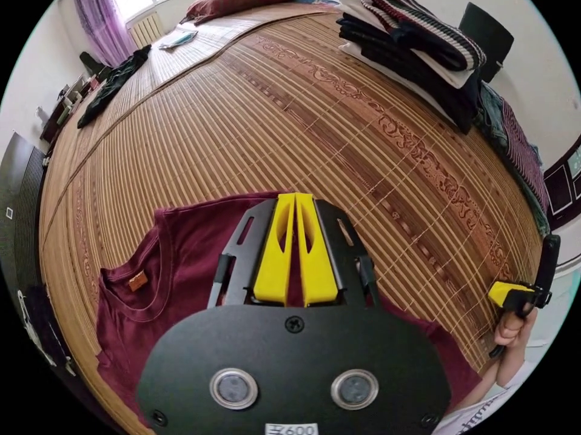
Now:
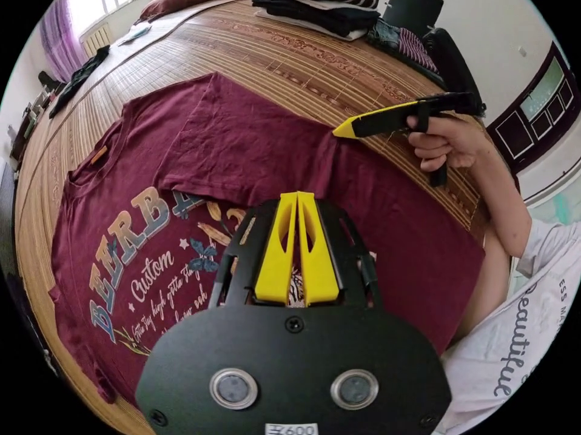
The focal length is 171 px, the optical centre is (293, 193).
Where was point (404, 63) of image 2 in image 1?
[506, 169]
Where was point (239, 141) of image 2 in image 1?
hidden
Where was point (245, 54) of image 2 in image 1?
[338, 147]
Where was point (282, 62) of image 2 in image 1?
[394, 187]
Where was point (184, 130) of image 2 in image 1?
hidden
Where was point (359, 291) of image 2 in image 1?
on the gripper
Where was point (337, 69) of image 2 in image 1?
[455, 217]
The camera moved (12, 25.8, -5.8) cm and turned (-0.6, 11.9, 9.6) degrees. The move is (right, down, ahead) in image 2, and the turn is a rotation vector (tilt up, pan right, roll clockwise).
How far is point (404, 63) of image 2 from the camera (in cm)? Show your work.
In image 1: (506, 169)
Lens distortion: too large to triangulate
Estimated depth ~ 36.9 cm
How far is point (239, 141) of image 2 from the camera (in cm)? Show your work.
In image 1: hidden, so can't triangulate
Estimated depth ~ 23.6 cm
